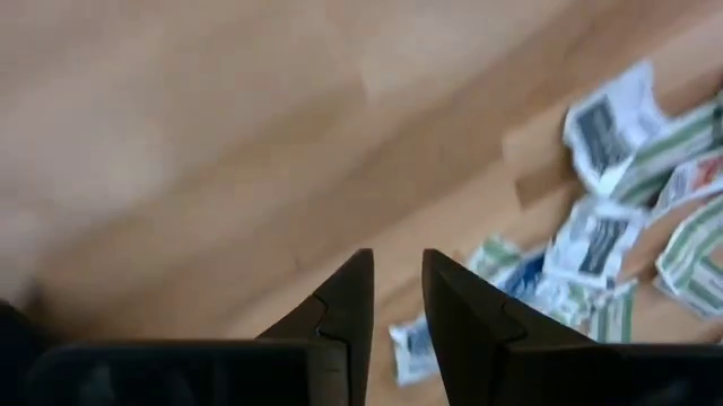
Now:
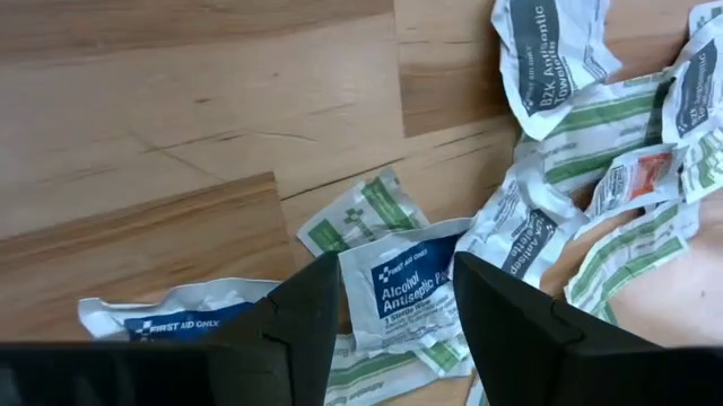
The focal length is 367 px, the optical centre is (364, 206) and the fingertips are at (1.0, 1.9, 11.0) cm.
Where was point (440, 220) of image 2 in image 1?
[531, 248]
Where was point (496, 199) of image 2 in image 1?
[569, 224]
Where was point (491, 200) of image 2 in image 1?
[565, 225]
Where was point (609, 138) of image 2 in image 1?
[669, 158]
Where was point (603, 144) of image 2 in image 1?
[662, 164]
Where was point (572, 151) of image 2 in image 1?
[634, 178]
